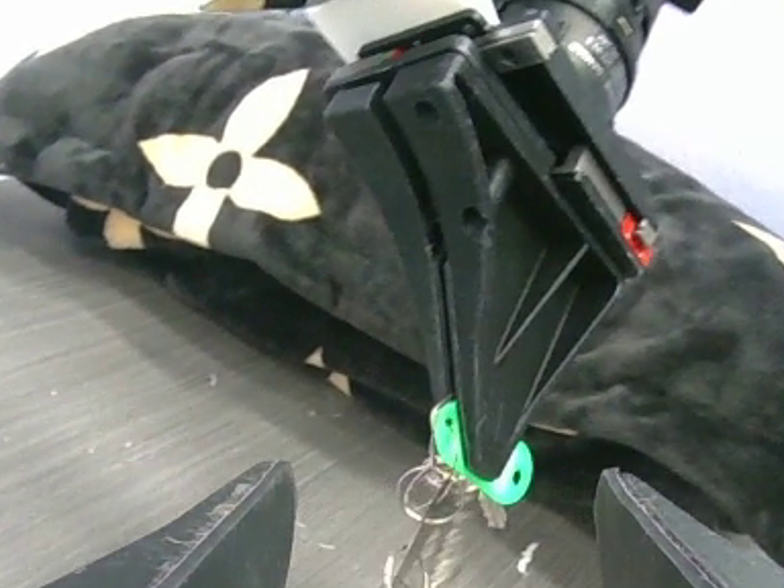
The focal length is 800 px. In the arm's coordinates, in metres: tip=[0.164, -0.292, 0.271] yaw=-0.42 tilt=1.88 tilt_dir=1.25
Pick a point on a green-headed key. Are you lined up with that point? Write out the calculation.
Green-headed key: pixel (509, 488)
Spot straight below the gripper: below the image
Gap right in the image: about 0.043 m
Gap up in the image: about 0.094 m
Image right, in the arm's axes = (cos(yaw), sin(yaw)) = (cos(-0.42), sin(-0.42)) = (0.913, -0.408)
Image up, in the arm's axes = (-sin(yaw), cos(yaw)) = (0.408, 0.913)
Move = gap right * image right + gap up * image up = 0.043 * (0.913, -0.408) + 0.094 * (0.408, 0.913) = (0.078, 0.068) m
Goal = tip + move = (0.164, -0.292) + (0.078, 0.068) = (0.242, -0.224) m
Distance to move = sqrt(0.078^2 + 0.068^2) = 0.103 m
Lined up (within 0.02 m)? 0.103 >= 0.02, so no
